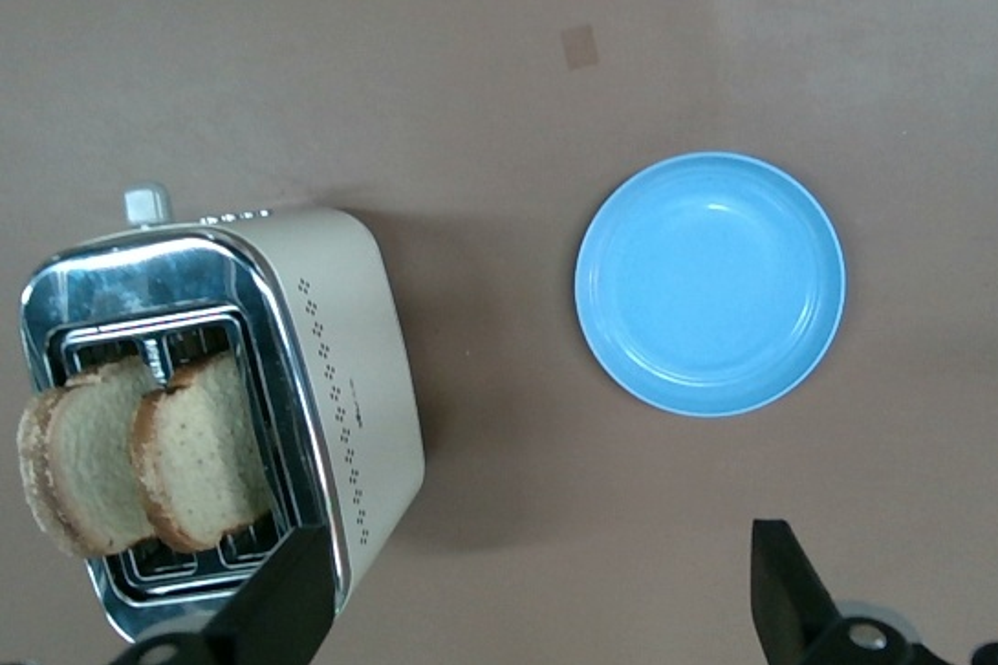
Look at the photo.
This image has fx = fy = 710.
Looking at this photo, what's the depth of the toaster near (279, 288) in cm?
Around 38.5 cm

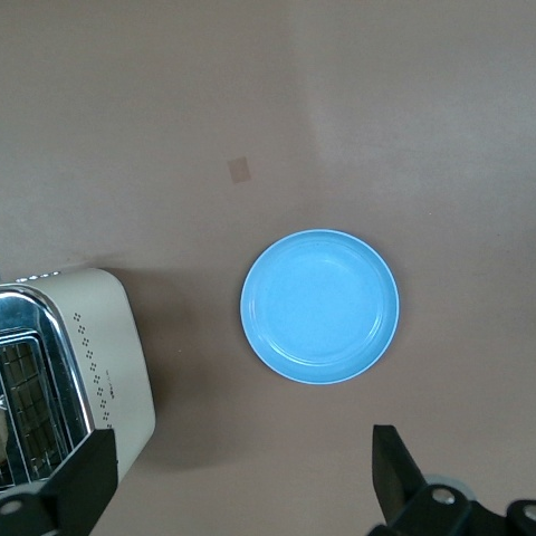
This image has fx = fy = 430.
Looking at this photo, what's the depth of the blue plate near (319, 293) in cm?
Around 55.7 cm

